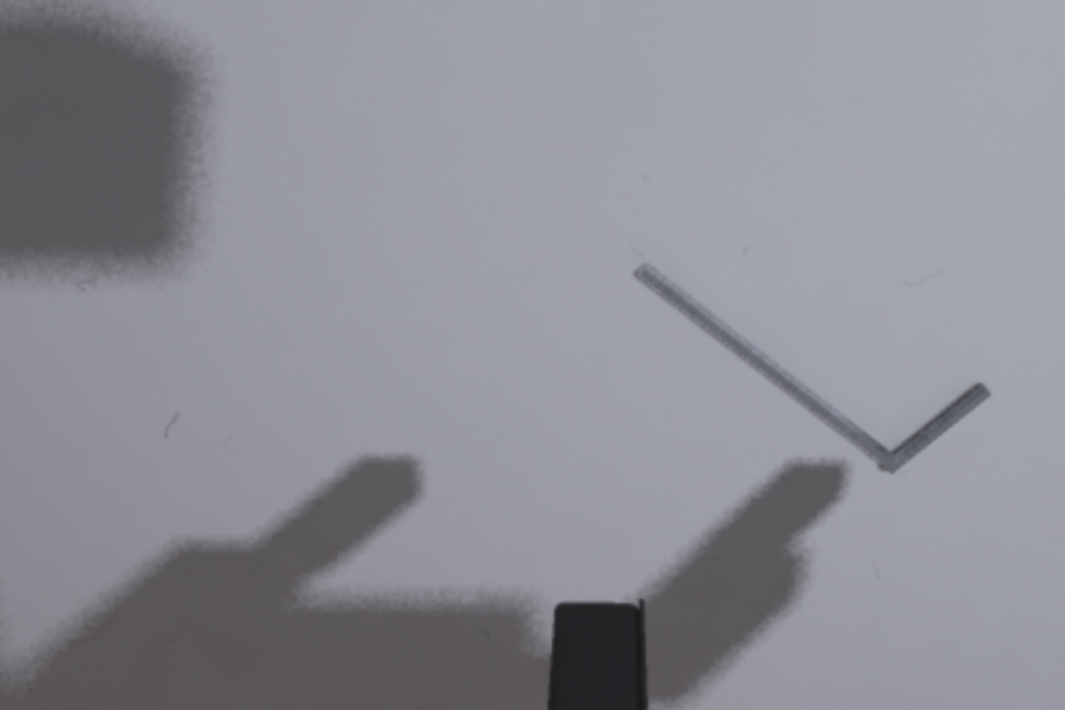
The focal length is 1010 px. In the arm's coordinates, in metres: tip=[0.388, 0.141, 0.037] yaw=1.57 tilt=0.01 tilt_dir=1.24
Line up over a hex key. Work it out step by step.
Hex key: pixel (803, 390)
Where the gripper would land: (804, 303)
Error right in the image ≈ 0.002 m
Error up in the image ≈ -0.019 m
Image right, in the arm's axes = (cos(yaw), sin(yaw)) = (cos(1.57), sin(1.57)) = (0.001, 1.000)
Image up, in the arm's axes = (-sin(yaw), cos(yaw)) = (-1.000, 0.001)
Move = error right · image right + error up · image up = 0.002 · (0.001, 1.000) + (-0.019) · (-1.000, 0.001) = (0.019, 0.002) m
New position = tip + move = (0.388, 0.141) + (0.019, 0.002) = (0.407, 0.143) m
Length of the move = √(0.019² + 0.002²) = 0.019 m
Lined up before the move (within 0.02 m)? 0.019 < 0.02, so yes
